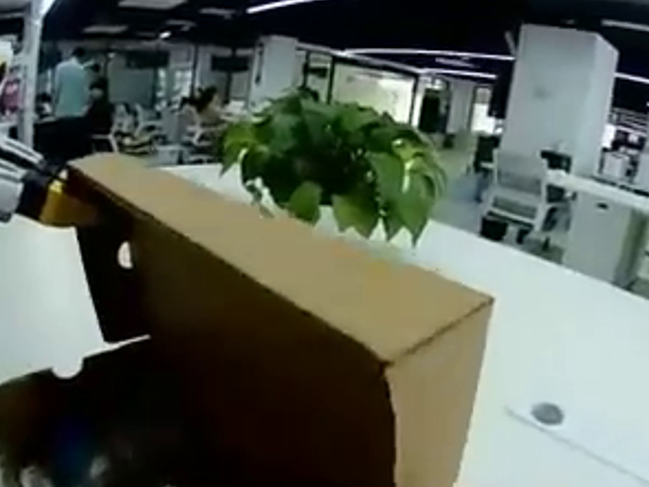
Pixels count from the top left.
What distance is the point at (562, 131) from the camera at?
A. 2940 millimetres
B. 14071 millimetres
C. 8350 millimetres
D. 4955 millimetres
D
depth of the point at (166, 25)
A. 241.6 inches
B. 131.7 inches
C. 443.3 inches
A
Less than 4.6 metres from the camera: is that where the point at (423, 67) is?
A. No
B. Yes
A
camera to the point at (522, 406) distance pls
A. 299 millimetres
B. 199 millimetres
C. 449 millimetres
C
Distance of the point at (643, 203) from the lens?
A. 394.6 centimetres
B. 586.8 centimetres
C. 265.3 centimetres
C
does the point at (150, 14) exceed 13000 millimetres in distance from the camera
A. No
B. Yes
A
